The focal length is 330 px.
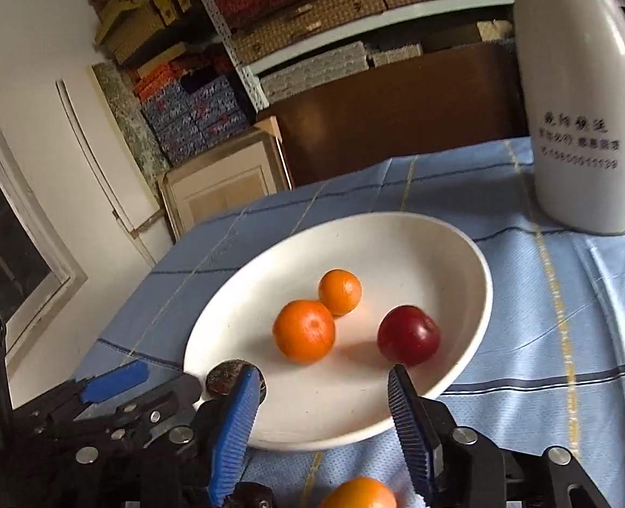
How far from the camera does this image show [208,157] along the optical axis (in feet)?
4.14

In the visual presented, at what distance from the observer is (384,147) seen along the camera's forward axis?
3.443 ft

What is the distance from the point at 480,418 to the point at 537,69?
28.3 centimetres

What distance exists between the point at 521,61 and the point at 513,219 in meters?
0.16

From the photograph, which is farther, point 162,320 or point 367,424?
point 162,320

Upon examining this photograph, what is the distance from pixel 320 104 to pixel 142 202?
0.91 metres

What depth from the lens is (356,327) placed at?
25.7 cm

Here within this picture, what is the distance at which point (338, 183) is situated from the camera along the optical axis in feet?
1.78

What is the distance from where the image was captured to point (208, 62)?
1.36 meters

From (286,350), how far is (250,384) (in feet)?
0.42

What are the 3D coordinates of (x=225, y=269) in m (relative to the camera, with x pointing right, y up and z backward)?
(-0.124, -0.020, -0.461)

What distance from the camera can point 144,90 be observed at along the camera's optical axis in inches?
51.21

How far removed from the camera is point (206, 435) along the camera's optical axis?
0.251 feet

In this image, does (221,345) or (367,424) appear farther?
(221,345)

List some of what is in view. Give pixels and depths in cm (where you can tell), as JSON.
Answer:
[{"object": "dark brown fruit", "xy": [229, 377]}, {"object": "white jug", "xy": [587, 83]}, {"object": "white plate", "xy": [431, 244], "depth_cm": 28.2}]

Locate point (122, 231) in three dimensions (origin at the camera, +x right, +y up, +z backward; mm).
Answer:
(-833, 117, -1289)

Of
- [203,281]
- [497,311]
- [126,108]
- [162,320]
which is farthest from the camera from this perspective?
[126,108]

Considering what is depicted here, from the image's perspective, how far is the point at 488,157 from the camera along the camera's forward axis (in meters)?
0.42
